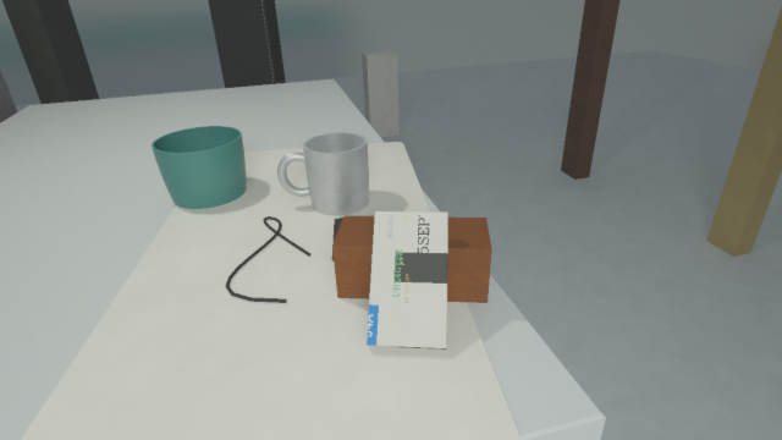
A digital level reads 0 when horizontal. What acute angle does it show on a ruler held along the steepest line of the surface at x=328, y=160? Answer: 90°
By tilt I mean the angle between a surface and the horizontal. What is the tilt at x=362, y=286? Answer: 90°
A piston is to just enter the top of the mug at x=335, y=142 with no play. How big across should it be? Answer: 6.3 cm
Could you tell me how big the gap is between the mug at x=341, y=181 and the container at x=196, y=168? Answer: 6.1 cm
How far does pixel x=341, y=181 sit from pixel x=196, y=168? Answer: 16.3 cm
